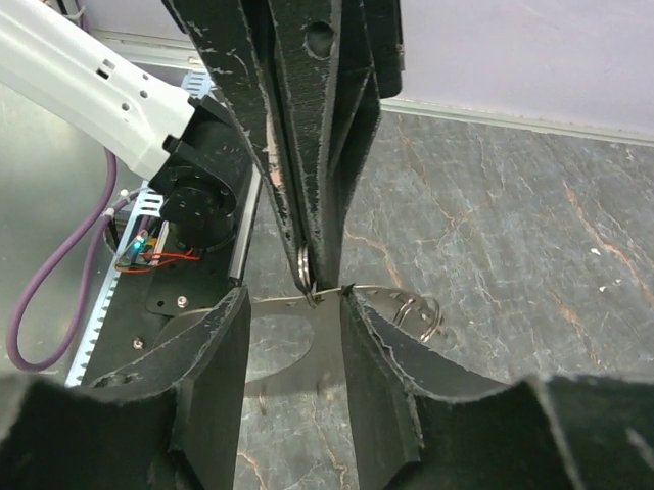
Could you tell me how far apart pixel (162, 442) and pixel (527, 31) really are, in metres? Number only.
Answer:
0.657
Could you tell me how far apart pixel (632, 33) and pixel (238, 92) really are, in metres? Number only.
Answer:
0.636
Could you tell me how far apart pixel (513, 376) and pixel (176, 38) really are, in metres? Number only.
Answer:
0.596
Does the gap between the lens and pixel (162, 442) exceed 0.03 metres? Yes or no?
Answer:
Yes.
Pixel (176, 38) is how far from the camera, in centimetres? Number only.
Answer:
60.8
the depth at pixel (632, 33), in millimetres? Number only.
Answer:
569
